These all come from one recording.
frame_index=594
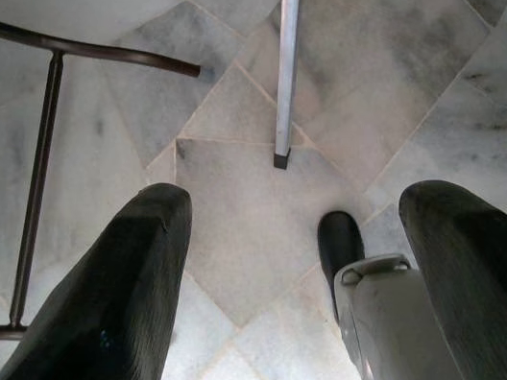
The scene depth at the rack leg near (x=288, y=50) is 16 inches.
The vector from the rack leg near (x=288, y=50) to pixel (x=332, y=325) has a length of 17 inches.
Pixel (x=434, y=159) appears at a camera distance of 24 inches.
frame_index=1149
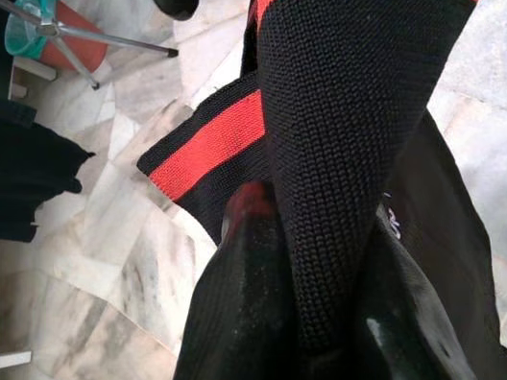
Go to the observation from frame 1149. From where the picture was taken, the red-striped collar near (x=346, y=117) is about 2 inches away.
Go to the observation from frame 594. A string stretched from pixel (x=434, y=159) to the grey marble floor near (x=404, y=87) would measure 5 inches.
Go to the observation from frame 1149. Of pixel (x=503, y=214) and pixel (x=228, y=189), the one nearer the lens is pixel (x=228, y=189).
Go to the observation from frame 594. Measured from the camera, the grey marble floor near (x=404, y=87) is 24 inches away.
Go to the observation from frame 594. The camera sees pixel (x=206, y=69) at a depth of 26 inches.
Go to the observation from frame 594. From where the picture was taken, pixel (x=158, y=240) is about 3 inches away.
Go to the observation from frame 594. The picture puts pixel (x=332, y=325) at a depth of 25 inches.
